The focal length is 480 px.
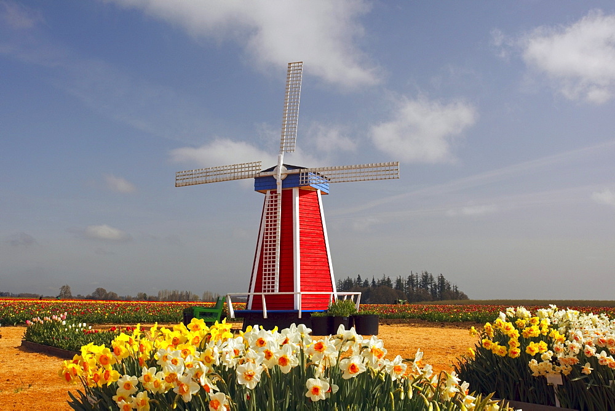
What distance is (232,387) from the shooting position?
2.73m

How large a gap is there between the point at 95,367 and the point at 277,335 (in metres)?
1.21

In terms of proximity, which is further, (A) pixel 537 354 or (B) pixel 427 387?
(A) pixel 537 354

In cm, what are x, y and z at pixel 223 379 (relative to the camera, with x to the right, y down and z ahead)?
(-45, 93, 259)

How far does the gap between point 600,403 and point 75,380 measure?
472 cm

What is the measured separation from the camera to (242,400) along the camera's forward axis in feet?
8.37

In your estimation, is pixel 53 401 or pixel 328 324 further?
pixel 328 324

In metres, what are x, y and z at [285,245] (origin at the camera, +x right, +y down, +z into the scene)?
(-0.77, 1.41, 16.95)

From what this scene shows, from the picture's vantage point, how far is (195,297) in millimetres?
40906

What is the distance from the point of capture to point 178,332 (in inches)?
129

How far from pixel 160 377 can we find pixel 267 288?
46.4 ft

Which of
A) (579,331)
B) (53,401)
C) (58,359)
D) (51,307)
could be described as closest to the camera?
(579,331)

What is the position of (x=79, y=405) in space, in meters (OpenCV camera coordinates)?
(-1.60, 1.40, 3.39)

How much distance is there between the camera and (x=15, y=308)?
20562 mm

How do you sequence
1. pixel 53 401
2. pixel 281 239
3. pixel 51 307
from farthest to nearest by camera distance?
pixel 51 307 → pixel 281 239 → pixel 53 401

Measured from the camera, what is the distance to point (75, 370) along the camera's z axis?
3.04 m

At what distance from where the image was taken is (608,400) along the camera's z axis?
471 centimetres

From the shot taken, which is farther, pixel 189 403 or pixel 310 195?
pixel 310 195

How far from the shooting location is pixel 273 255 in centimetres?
1689

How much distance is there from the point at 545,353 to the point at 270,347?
3.62m

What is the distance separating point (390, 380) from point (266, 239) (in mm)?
14474

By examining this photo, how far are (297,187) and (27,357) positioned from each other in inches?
378

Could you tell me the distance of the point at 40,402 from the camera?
6.62 metres
